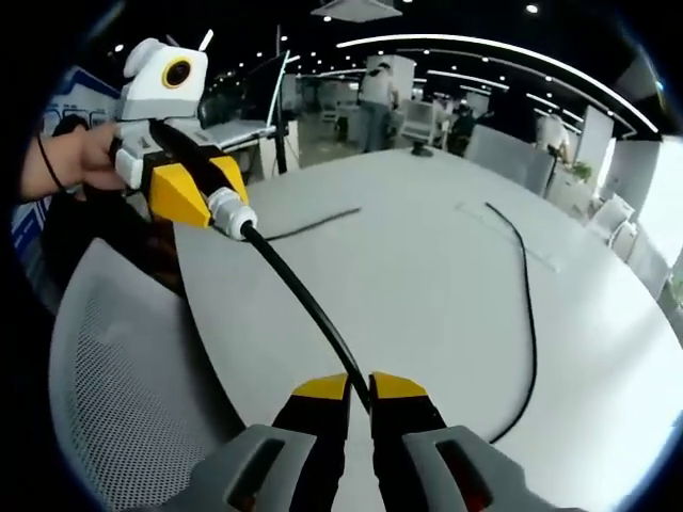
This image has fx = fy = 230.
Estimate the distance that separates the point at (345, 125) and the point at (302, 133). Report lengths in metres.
0.872
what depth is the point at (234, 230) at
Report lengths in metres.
0.098
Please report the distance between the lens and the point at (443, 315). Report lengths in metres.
0.278
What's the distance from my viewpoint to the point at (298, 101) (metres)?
3.802
